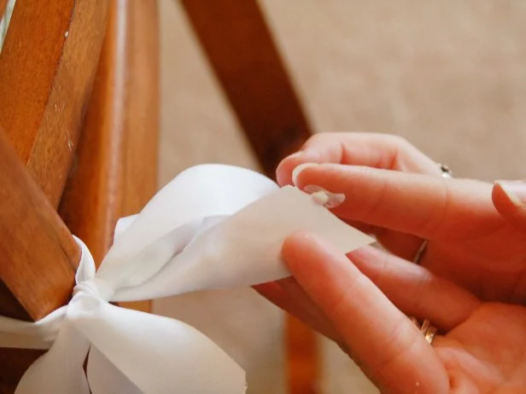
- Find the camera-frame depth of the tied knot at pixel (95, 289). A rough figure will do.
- about 31 cm
